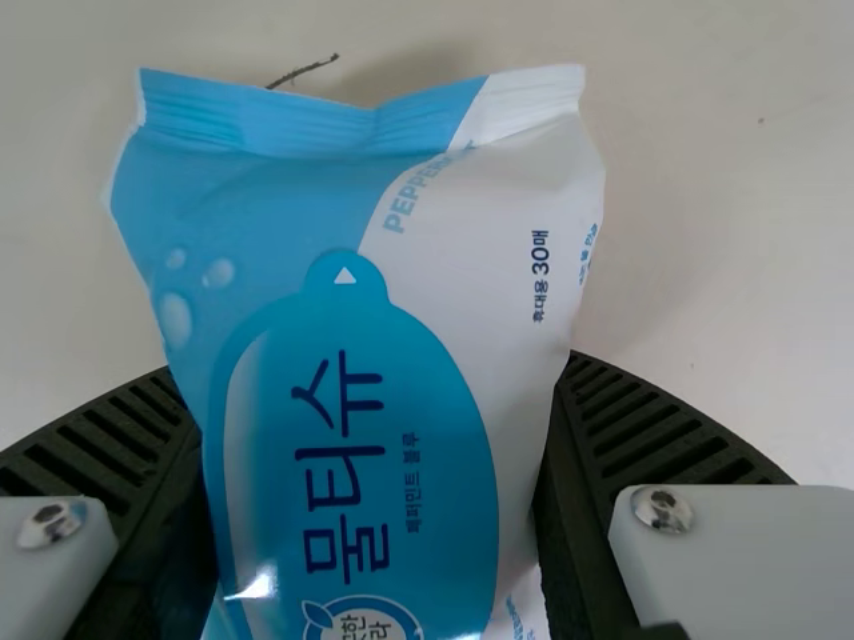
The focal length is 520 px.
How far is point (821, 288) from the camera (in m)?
0.125
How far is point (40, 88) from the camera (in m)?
0.123
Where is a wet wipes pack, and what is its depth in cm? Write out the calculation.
Pixel: (363, 274)
Edges: (166, 352), (567, 352)
Size in pixels = 567 - 166 = 401 px
Real size ≈ 6.6 cm
Distance from the camera = focal length × real size / size in pixels = 520 × 6.6 / 401 = 8.6 cm
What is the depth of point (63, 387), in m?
0.141
